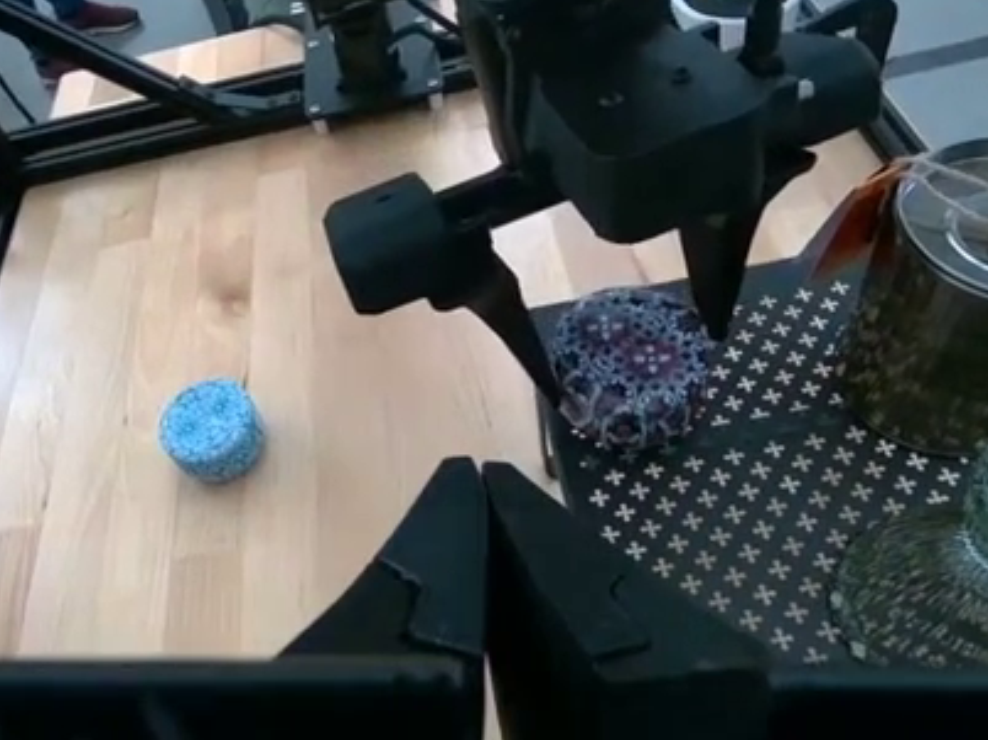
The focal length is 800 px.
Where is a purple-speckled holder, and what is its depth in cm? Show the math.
Location: (632, 365)
Opposite edges: (620, 289), (649, 446)
Size in the image = √((649 − 620)² + (446 − 289)²) = 160 px
True size ≈ 6.9 cm
Depth = focal length × true size / size in the image = 800 × 6.9 / 160 = 34.5 cm
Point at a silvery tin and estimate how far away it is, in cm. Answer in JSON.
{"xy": [984, 256], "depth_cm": 25.2}
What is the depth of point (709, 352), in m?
0.318
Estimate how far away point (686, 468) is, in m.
0.318
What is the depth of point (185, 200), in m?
0.702
